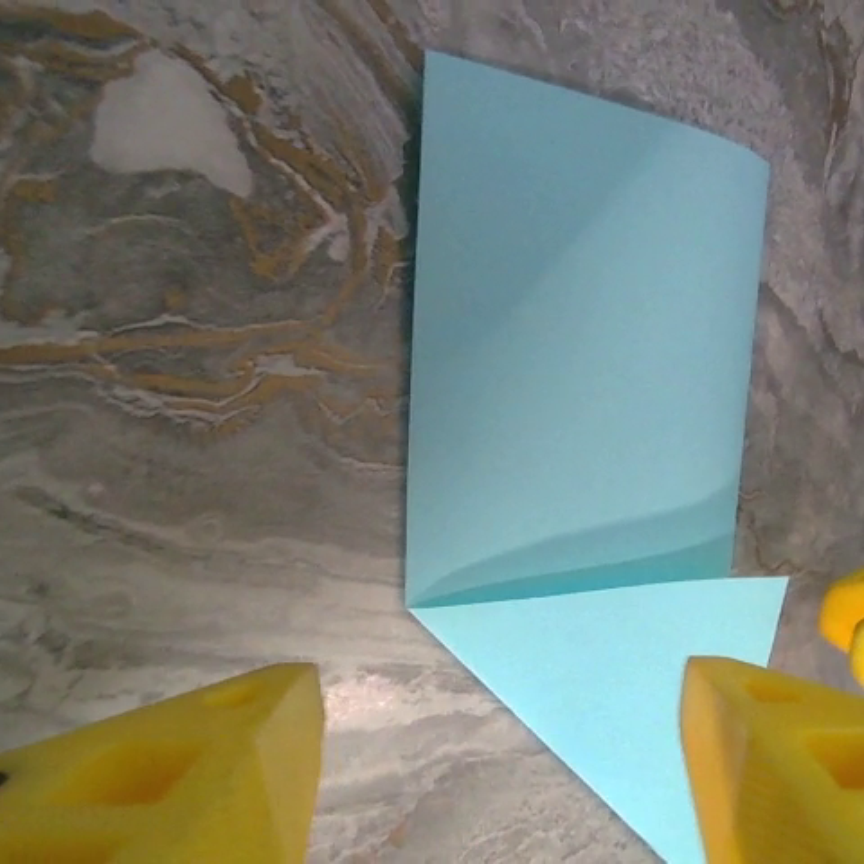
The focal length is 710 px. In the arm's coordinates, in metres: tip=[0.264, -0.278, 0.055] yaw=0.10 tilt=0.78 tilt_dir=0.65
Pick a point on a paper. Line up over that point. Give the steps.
Paper: at (589, 251)
Where the gripper would land: (349, 621)
Offset right in the picture ≈ 0.058 m
Offset up in the picture ≈ 0.070 m
Picture right, in the arm's axes = (cos(yaw), sin(yaw)) = (cos(0.10), sin(0.10)) = (0.995, 0.100)
Picture up, in the arm's axes = (-sin(yaw), cos(yaw)) = (-0.100, 0.995)
Move = offset right × picture right + offset up × picture up = 0.058 × (0.995, 0.100) + 0.070 × (-0.100, 0.995) = (0.051, 0.075) m
New position = tip + move = (0.264, -0.278) + (0.051, 0.075) = (0.315, -0.203) m
Length of the move = √(0.051² + 0.075²) = 0.091 m
Lined up before the move (within 0.02 m)? 0.091 ≥ 0.02, so no
